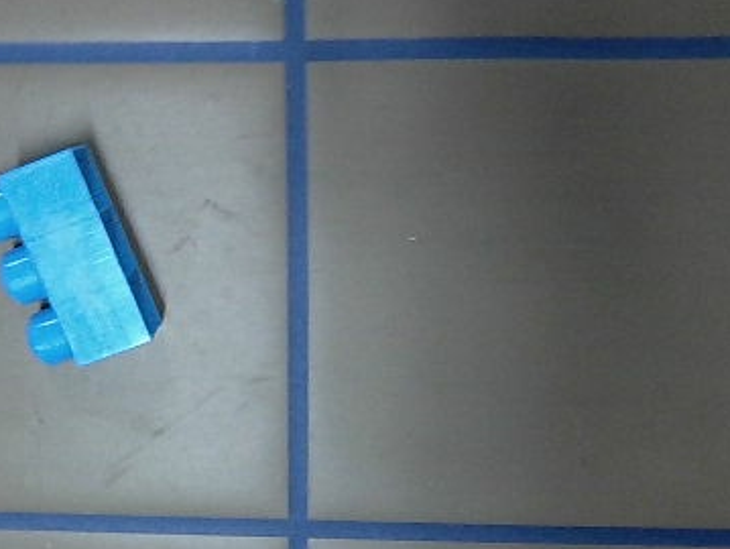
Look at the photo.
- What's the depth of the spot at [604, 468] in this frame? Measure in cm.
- About 48.4 centimetres
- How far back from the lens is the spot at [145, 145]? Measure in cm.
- About 43.2 centimetres
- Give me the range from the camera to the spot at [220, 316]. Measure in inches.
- About 17.8 inches
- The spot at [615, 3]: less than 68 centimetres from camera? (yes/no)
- Yes
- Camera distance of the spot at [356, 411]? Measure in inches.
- About 18.4 inches
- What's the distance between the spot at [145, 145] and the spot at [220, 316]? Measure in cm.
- About 9.0 centimetres
